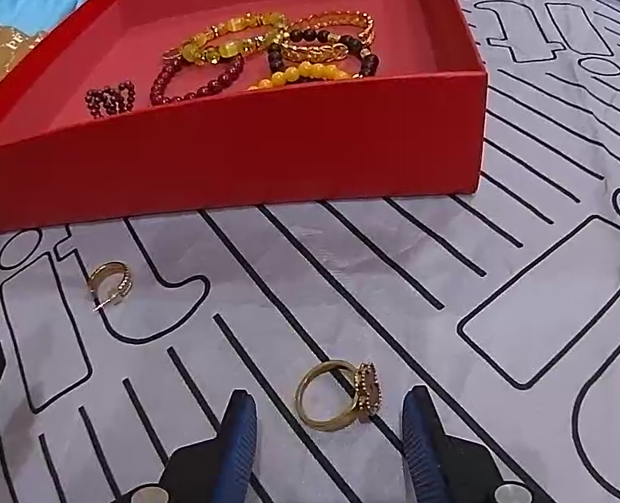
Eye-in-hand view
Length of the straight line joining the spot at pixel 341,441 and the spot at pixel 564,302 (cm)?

Approximately 8.0 centimeters.

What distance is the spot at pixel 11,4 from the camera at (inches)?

Approximately 15.4 inches.

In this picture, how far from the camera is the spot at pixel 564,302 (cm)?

Approximately 13.9 centimeters.

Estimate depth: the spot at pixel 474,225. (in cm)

Approximately 16.6 centimeters.

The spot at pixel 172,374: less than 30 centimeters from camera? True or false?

True.

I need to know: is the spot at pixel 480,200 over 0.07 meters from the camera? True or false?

True.

